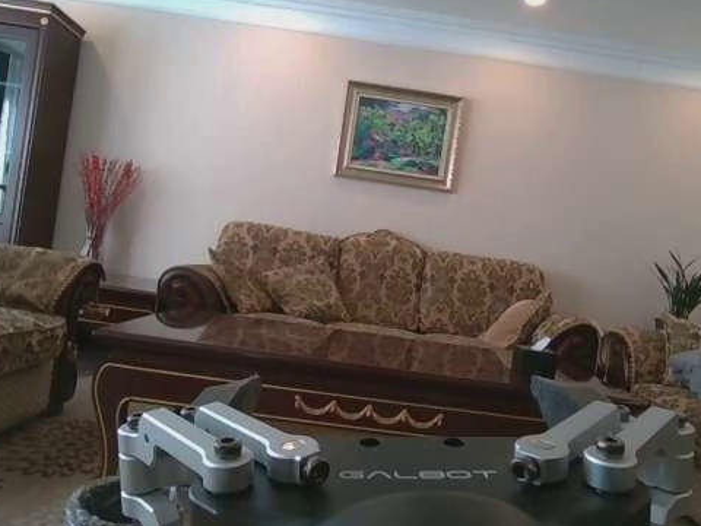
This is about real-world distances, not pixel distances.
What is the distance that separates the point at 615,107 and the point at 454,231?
1390 millimetres

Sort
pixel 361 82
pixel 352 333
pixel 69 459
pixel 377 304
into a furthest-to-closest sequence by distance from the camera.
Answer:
pixel 361 82
pixel 377 304
pixel 352 333
pixel 69 459

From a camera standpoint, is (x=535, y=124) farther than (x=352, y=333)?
Yes

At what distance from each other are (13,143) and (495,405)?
10.344 ft

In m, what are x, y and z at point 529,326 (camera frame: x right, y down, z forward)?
(0.952, 0.337, 3.015)

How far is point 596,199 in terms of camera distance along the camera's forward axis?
3794 millimetres

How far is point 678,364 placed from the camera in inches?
90.76

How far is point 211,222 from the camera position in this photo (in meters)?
3.83

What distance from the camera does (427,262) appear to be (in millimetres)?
3553

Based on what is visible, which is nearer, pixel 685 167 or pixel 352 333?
pixel 352 333

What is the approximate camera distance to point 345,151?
3798mm

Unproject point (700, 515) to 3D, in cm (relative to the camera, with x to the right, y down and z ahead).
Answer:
(121.8, 87.8, 194.3)

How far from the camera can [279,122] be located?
3.81 m

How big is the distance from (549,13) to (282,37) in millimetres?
1730

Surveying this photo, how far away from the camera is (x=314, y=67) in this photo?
3.81m

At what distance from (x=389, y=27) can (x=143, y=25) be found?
1.63 meters

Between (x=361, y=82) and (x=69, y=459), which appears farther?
(x=361, y=82)

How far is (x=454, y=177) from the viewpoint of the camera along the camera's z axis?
3.80 metres

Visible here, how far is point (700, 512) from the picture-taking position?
6.345 feet

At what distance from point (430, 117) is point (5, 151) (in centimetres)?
264.5

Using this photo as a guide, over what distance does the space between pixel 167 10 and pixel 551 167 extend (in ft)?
9.09

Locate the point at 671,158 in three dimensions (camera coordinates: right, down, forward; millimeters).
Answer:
(2183, -713, 3792)

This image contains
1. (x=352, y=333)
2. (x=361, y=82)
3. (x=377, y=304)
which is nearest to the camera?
(x=352, y=333)
